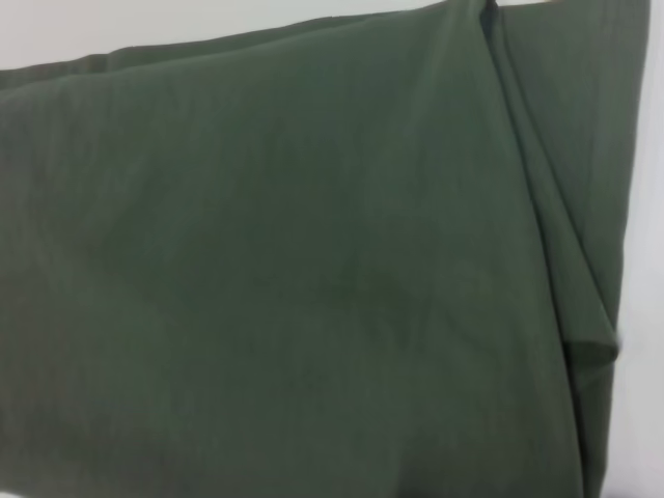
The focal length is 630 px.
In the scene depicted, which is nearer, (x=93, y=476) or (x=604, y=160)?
(x=604, y=160)

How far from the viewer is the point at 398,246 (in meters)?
0.254

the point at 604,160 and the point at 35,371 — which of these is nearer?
the point at 604,160

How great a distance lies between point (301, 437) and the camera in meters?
0.247

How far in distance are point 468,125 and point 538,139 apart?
1.14 inches

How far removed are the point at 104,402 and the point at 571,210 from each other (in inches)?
8.60

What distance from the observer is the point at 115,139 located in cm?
34.4

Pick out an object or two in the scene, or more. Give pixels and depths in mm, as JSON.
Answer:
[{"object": "shirt", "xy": [292, 279], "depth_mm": 270}]

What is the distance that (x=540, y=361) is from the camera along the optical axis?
0.220 m

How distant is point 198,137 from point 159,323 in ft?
0.313

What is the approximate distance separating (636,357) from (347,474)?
0.110m

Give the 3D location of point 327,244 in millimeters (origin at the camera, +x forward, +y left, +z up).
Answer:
(268, 5, 3)

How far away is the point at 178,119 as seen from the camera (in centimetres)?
32.8

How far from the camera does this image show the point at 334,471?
0.238 meters

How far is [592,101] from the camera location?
0.240 m

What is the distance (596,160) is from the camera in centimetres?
23.3

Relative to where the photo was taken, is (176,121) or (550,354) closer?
(550,354)

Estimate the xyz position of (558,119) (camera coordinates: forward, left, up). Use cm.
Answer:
(24.4, -8.5, 5.1)
